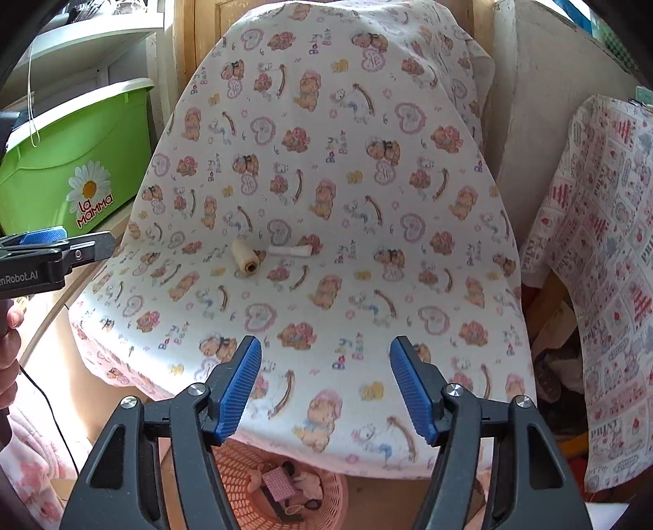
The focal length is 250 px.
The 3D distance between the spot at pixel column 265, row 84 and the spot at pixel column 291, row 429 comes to 342 millimeters.
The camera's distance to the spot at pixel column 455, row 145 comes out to 216 millimeters.
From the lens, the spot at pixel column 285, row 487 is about 378 millimeters away.
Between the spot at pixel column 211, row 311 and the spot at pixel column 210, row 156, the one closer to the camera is the spot at pixel column 211, row 311.
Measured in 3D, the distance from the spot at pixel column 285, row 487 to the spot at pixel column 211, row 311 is 433 millimeters.
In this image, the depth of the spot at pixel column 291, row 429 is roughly 153 millimeters.
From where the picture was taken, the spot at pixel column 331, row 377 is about 186 millimeters away.
